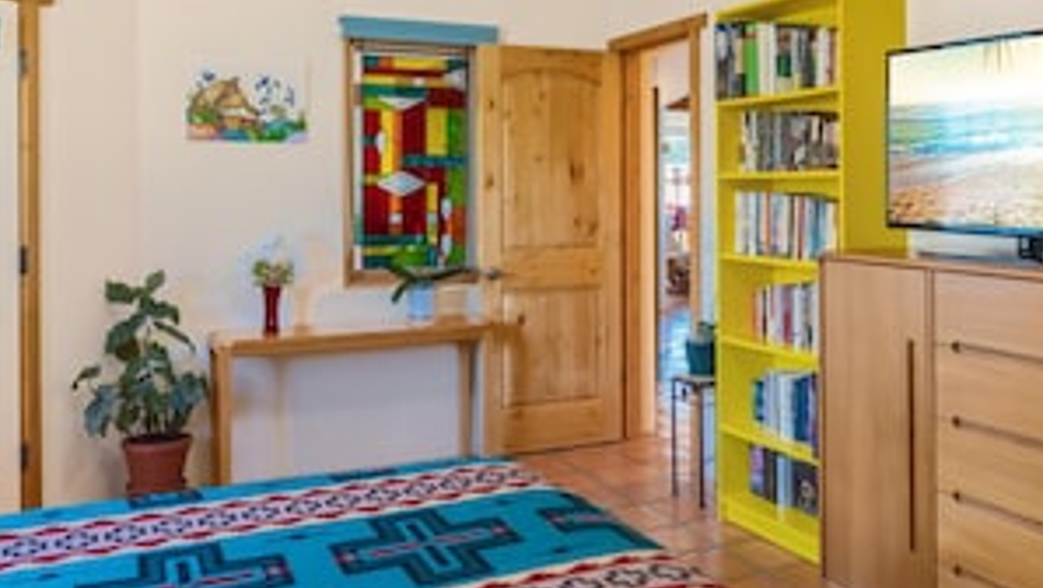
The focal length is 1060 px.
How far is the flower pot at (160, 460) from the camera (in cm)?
388.7
